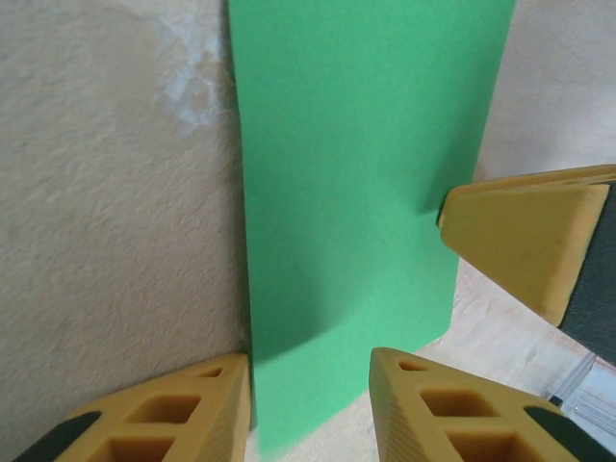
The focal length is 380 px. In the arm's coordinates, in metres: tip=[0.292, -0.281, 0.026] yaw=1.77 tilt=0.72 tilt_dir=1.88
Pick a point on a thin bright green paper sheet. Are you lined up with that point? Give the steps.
Thin bright green paper sheet: at (364, 95)
Spot straight below the gripper: (285, 347)
Gap right in the image ≈ 0.024 m
Gap up in the image ≈ 0.063 m
Image right, in the arm's axes = (cos(yaw), sin(yaw)) = (cos(1.77), sin(1.77)) = (-0.198, 0.980)
Image up, in the arm's axes = (-sin(yaw), cos(yaw)) = (-0.980, -0.198)
Move = gap right · image right + gap up · image up = 0.024 · (-0.198, 0.980) + 0.063 · (-0.980, -0.198) = (-0.066, 0.011) m
Goal = tip + move = (0.292, -0.281) + (-0.066, 0.011) = (0.226, -0.270) m
Distance to move = √((-0.066)² + 0.011²) = 0.067 m
Lined up (within 0.02 m)? 0.067 ≥ 0.02, so no
